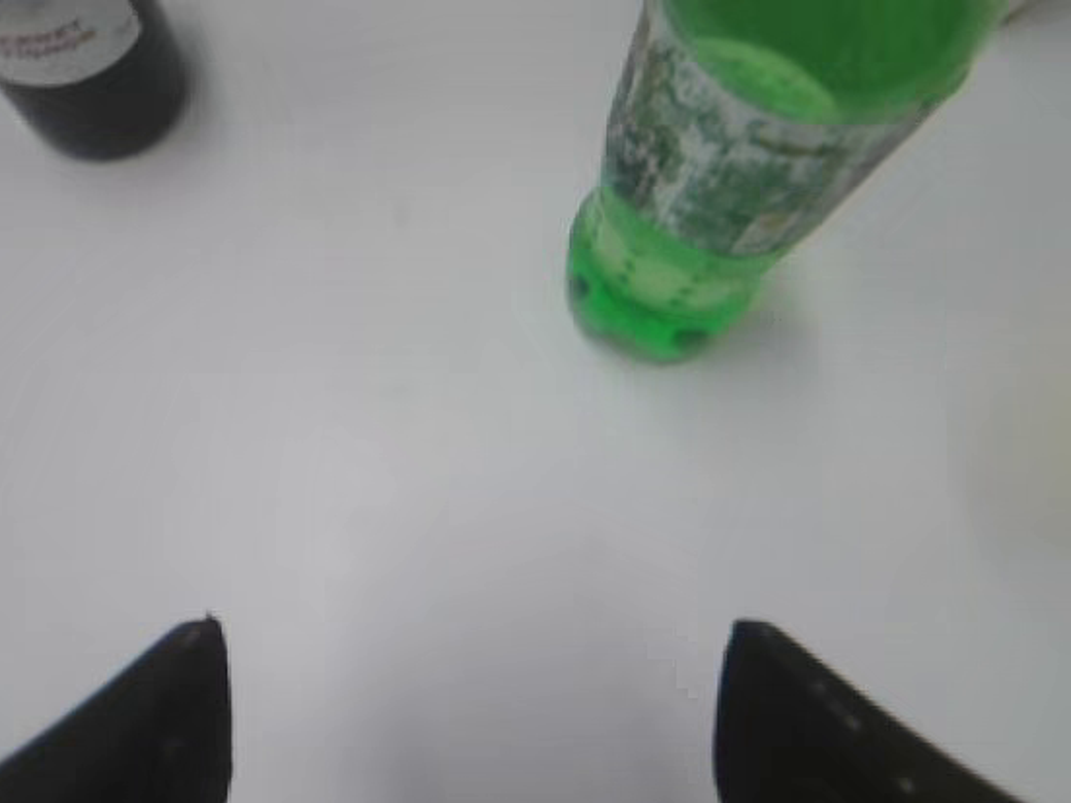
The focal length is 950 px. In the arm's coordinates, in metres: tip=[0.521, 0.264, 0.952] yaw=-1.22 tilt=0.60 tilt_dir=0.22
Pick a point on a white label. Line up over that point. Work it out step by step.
White label: at (35, 43)
Going straight down, the gripper lands at: (408, 684)
Offset right in the picture ~ -0.114 m
Offset up in the picture ~ 0.180 m
Picture right, in the arm's axes = (cos(yaw), sin(yaw)) = (cos(-1.22), sin(-1.22)) = (0.344, -0.939)
Picture up, in the arm's axes = (-sin(yaw), cos(yaw)) = (0.939, 0.344)
Move = offset right * picture right + offset up * picture up = -0.114 * (0.344, -0.939) + 0.180 * (0.939, 0.344) = (0.130, 0.169) m
Target = tip + move = (0.521, 0.264) + (0.130, 0.169) = (0.651, 0.433) m
Distance to move = sqrt(0.130**2 + 0.169**2) = 0.213 m
Lined up to begin with (within 0.02 m)? 0.213 >= 0.02, so no
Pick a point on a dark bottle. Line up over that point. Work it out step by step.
Dark bottle: at (88, 69)
Going straight down, the gripper lands at: (408, 684)
Offset right in the picture ~ -0.104 m
Offset up in the picture ~ 0.184 m
Picture right, in the arm's axes = (cos(yaw), sin(yaw)) = (cos(-1.22), sin(-1.22)) = (0.344, -0.939)
Picture up, in the arm's axes = (-sin(yaw), cos(yaw)) = (0.939, 0.344)
Move = offset right * picture right + offset up * picture up = -0.104 * (0.344, -0.939) + 0.184 * (0.939, 0.344) = (0.137, 0.161) m
Target = tip + move = (0.521, 0.264) + (0.137, 0.161) = (0.658, 0.425) m
Distance to move = sqrt(0.137**2 + 0.161**2) = 0.211 m
Lined up to begin with (within 0.02 m)? 0.211 >= 0.02, so no
